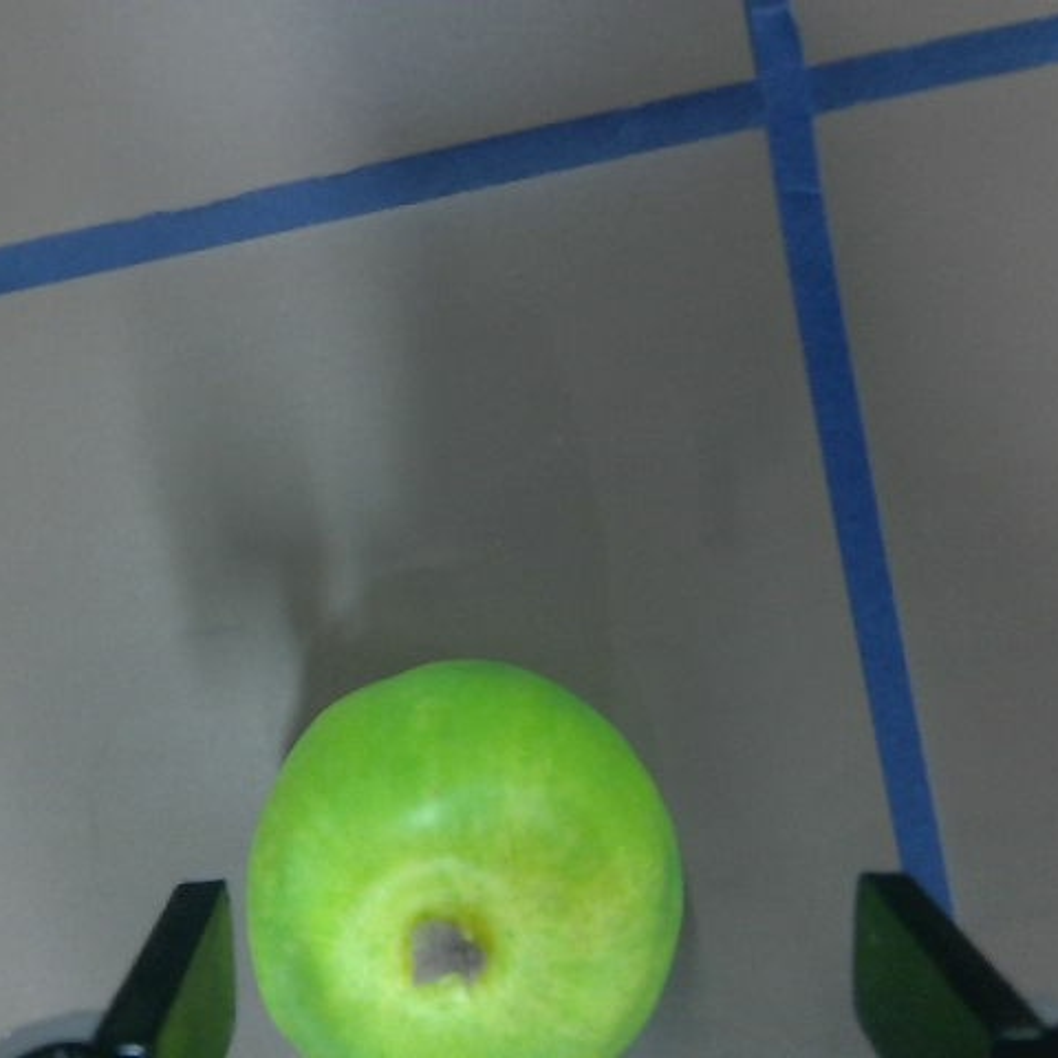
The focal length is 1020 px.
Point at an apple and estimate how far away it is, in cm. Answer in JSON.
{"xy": [463, 882], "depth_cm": 16.2}
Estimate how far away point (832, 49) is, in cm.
20.6
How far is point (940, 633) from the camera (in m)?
0.220
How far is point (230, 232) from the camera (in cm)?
20.9
